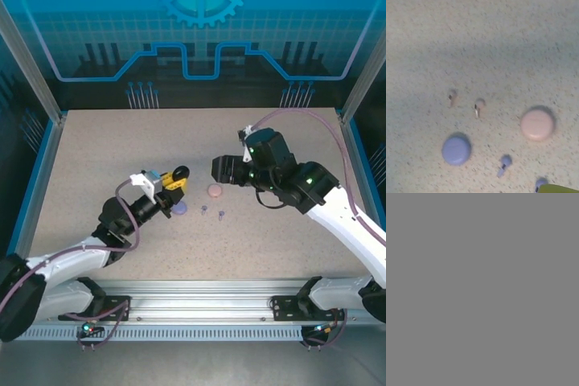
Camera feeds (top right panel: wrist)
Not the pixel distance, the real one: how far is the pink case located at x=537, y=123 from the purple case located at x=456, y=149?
5.3 inches.
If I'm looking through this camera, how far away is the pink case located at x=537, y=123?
15.1 inches.
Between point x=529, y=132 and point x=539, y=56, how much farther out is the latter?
2.5 inches.
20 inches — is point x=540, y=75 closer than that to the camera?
Yes.
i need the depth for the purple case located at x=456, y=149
15.9 inches.
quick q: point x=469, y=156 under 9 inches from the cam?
No.
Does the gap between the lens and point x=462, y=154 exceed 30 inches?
No.
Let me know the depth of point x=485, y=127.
16.7 inches.
